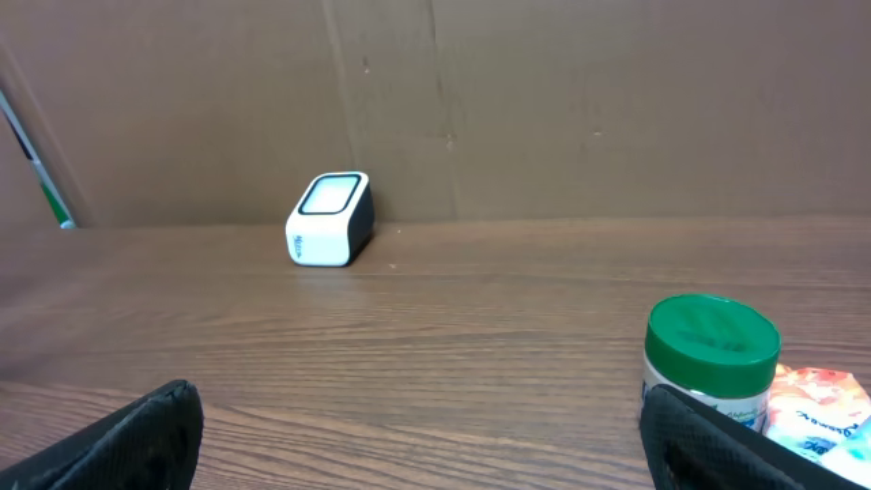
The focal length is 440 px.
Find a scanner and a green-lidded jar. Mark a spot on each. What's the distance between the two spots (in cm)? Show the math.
Scanner: pixel (331, 217), depth ~ 56.0 cm
Green-lidded jar: pixel (709, 357), depth ~ 23.5 cm
Difference across the image ~ 29.1 cm
Depth difference = 56.0 - 23.5 = 32.5 cm
Straight-line distance = sqrt(difference across the image**2 + depth difference**2) = sqrt(29.1**2 + 32.5**2) = 43.6 cm
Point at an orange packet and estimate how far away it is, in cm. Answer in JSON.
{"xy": [817, 407], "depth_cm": 25.4}
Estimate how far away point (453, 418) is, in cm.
32.4
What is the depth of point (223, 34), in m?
0.636
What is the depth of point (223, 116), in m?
0.702
